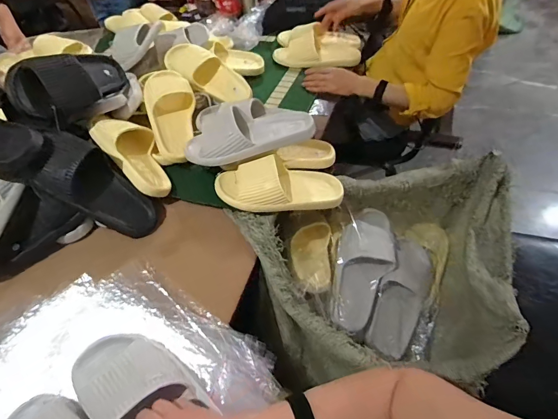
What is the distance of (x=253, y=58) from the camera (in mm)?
1096

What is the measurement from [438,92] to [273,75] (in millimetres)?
486

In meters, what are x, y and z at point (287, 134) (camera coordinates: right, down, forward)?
(0.017, -0.159, 0.756)

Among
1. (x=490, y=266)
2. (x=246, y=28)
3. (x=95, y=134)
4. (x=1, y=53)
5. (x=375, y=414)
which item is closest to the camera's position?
(x=375, y=414)

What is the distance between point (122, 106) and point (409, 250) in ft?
2.46

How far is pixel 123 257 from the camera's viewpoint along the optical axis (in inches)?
26.17

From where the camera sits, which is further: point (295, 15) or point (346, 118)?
point (295, 15)

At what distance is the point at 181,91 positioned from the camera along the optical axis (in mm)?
818

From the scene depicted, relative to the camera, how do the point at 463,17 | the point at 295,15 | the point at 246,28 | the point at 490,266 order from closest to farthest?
1. the point at 490,266
2. the point at 463,17
3. the point at 246,28
4. the point at 295,15

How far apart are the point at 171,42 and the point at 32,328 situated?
0.81 m

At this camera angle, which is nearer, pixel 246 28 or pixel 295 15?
pixel 246 28

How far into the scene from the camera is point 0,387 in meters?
0.50

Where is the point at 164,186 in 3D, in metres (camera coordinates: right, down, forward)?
(-0.240, -0.048, 0.744)

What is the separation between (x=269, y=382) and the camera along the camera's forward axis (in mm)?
540

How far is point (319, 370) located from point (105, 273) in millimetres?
445

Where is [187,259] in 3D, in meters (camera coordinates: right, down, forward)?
(-0.171, 0.093, 0.664)

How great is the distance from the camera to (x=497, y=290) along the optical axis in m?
0.58

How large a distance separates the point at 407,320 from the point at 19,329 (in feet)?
2.48

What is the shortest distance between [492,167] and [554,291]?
1.238 feet

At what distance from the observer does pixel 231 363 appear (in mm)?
530

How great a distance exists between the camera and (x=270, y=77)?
1113mm

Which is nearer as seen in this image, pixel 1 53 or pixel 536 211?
pixel 1 53

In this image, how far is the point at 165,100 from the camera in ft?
2.63
